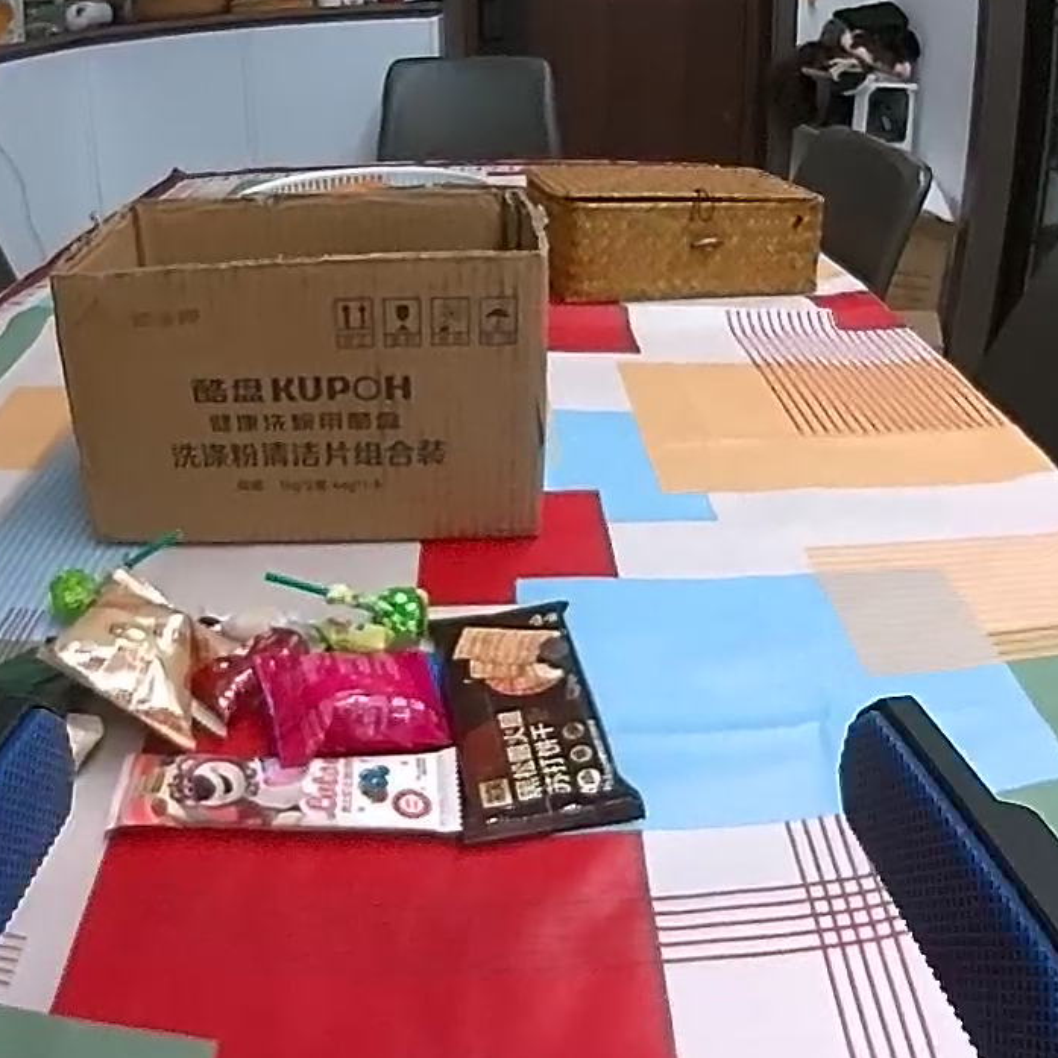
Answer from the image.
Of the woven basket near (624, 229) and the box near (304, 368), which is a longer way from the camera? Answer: woven basket
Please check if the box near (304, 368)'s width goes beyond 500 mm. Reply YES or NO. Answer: NO.
